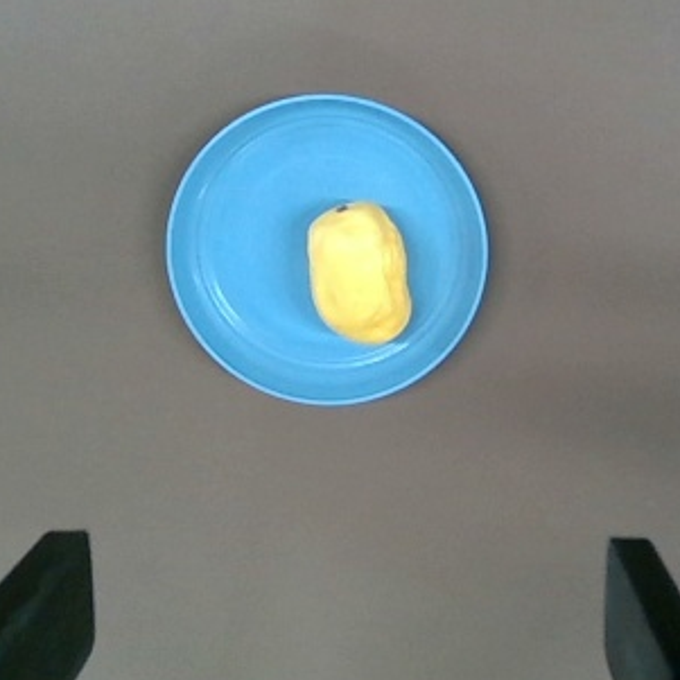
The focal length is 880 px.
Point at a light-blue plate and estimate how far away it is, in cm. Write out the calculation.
Position in the image: (306, 154)
Edges: (166, 249), (486, 249)
Span in the image = 486 − 166 = 320 px
Physical span ≈ 20.0 cm
Distance = focal length × physical span ÷ span in the image = 880 × 20.0 ÷ 320 = 55.0 cm
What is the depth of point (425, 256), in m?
0.56
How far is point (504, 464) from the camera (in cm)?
59.9
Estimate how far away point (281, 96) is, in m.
0.55
